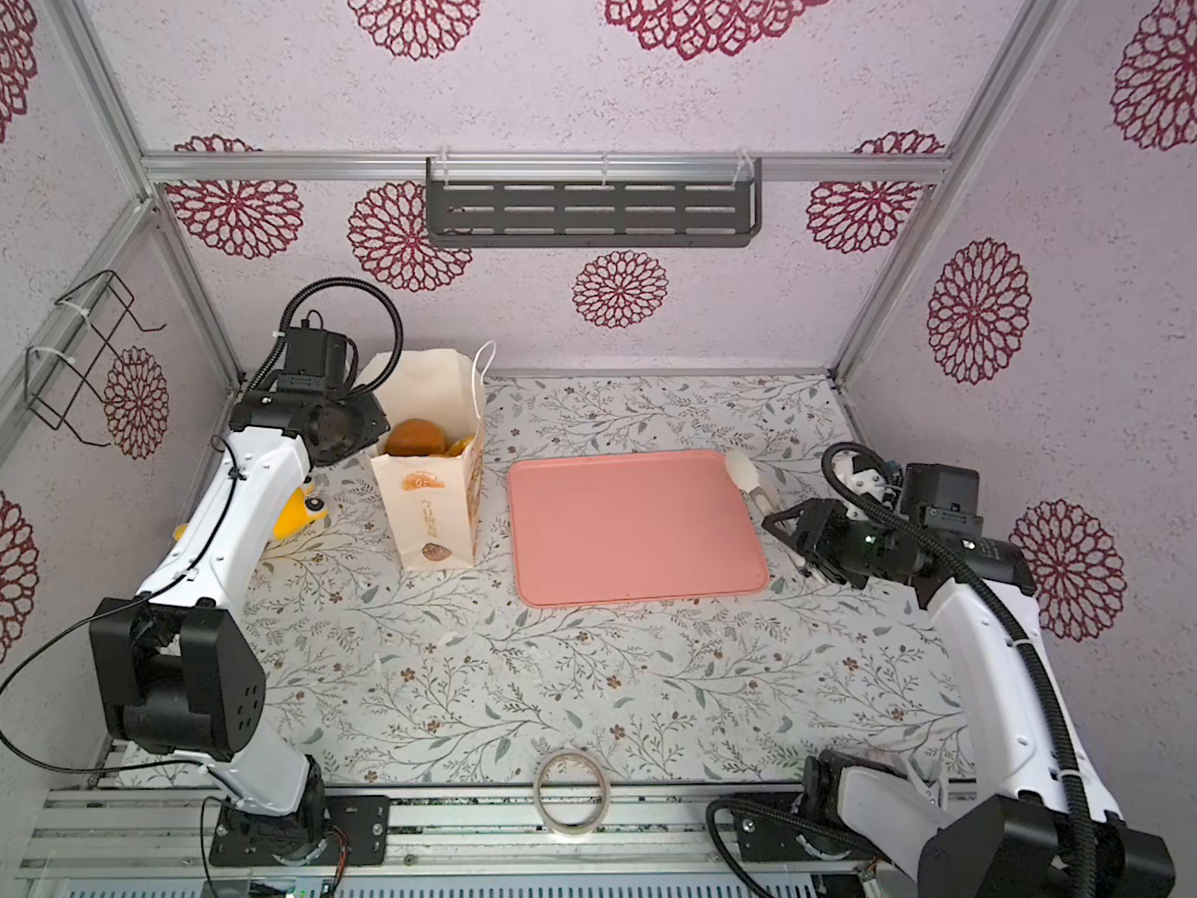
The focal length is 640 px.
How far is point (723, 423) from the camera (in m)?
1.174
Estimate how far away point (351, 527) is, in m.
1.027
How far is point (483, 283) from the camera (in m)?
1.132
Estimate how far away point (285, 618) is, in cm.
93.8
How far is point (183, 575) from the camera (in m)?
0.466
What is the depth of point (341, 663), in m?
0.891
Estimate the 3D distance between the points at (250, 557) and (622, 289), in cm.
83.8
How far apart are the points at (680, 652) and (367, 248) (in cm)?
79.6
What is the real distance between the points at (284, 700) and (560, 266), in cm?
79.6
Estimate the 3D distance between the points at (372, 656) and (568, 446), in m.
0.477
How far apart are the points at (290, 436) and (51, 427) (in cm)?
35.2
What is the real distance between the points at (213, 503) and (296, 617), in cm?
47.8
